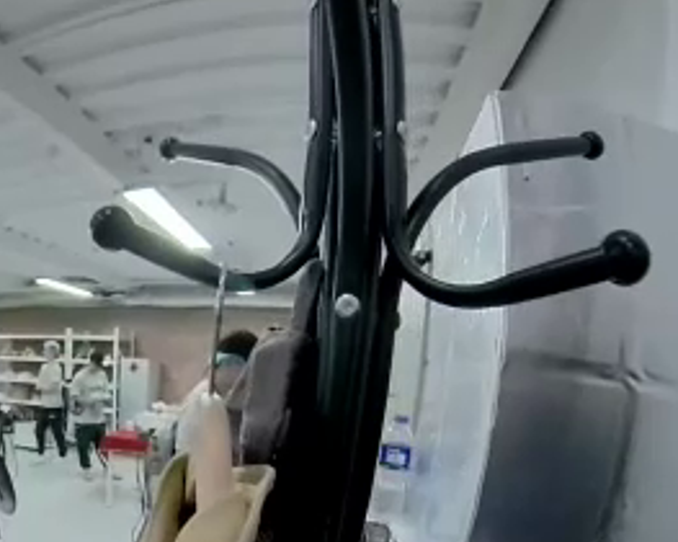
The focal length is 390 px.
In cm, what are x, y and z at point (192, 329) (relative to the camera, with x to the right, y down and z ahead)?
(-179.8, 66.0, 466.0)

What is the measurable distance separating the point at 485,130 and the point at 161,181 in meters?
2.594

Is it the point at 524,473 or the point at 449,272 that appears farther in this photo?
the point at 449,272

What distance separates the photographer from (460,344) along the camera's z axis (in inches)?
24.92

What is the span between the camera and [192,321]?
4681mm

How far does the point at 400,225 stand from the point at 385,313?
1.81 inches

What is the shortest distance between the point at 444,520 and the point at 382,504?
0.867ft

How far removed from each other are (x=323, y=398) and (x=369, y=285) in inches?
2.49

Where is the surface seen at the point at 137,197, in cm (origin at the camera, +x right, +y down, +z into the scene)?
(-111.0, -48.9, 215.3)

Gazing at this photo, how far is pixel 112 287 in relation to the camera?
4.435m

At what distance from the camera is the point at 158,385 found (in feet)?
14.338

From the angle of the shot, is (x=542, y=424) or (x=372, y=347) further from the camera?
(x=542, y=424)

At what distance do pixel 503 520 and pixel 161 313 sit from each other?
189.63 inches

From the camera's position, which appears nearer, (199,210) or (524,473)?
(524,473)

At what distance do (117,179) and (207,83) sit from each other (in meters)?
0.829

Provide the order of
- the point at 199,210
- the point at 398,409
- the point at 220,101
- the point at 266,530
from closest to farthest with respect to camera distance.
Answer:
the point at 266,530 < the point at 398,409 < the point at 220,101 < the point at 199,210

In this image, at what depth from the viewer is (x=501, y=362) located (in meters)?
0.458

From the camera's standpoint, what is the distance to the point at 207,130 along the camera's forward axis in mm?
2279

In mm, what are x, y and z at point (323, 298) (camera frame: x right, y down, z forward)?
(-8, 14, 212)

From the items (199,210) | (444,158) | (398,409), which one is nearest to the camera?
(398,409)

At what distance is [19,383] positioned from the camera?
3793 mm

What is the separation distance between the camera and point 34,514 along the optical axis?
7.371 feet

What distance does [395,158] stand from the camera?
8.80 inches
